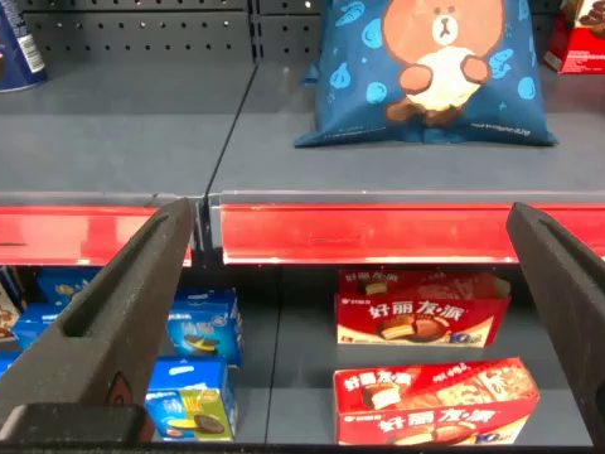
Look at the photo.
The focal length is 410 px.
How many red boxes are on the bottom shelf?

There are two red boxes on the bottom shelf.

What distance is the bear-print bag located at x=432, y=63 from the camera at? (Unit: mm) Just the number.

291

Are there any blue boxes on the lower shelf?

Yes, there are blue boxes on the left side of the lower shelf.

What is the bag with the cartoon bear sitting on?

the grey upper shelf

